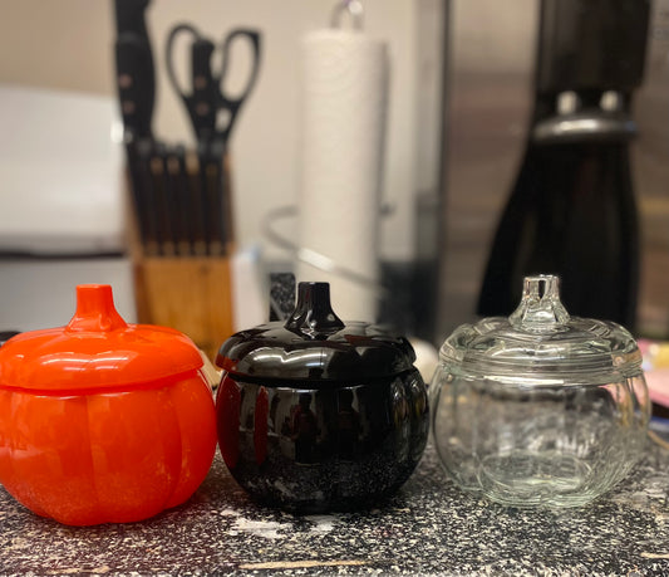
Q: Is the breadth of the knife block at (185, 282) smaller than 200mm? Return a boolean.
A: true
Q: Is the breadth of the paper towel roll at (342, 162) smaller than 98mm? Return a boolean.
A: true
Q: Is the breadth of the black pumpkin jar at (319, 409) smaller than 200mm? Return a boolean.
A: true
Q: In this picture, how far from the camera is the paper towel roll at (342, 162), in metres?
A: About 0.789m from the camera.
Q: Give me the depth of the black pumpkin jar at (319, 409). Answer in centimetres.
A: Estimated at 47.2cm.
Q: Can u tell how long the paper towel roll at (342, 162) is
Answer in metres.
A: 0.267m end to end.
